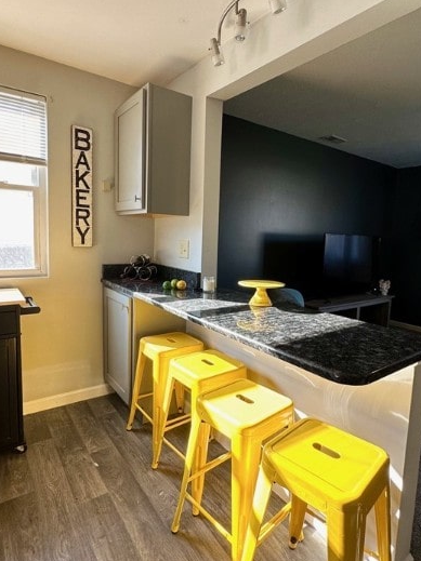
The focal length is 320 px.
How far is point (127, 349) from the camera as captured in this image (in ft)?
7.36

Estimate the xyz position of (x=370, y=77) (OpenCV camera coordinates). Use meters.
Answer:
(1.11, -1.41, 2.17)

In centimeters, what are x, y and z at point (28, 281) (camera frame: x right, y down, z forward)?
(-127, 0, 230)

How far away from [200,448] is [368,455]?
2.55 feet

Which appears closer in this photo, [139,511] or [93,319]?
[139,511]

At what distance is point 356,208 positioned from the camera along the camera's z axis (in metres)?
4.44

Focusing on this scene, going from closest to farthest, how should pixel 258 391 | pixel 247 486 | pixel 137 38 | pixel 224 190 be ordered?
1. pixel 247 486
2. pixel 258 391
3. pixel 137 38
4. pixel 224 190

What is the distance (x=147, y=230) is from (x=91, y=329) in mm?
912

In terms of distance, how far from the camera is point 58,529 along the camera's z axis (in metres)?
1.49

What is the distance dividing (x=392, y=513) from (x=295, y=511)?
0.38 m

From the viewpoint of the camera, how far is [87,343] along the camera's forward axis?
2.57m

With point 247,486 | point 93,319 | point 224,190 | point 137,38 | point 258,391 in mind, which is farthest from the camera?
point 224,190

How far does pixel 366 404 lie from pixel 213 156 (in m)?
1.71

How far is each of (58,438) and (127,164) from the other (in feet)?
6.17

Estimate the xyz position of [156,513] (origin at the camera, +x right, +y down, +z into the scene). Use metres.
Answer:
(-0.25, 1.10, 1.57)

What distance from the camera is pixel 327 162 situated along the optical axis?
13.0 feet

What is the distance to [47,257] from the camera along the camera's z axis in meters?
2.35

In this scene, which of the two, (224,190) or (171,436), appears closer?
(171,436)

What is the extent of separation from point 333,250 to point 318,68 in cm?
224

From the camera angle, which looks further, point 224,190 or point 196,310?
point 224,190

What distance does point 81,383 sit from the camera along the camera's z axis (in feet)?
8.46

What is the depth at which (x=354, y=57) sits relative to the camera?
6.37ft

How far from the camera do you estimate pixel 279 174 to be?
3484mm
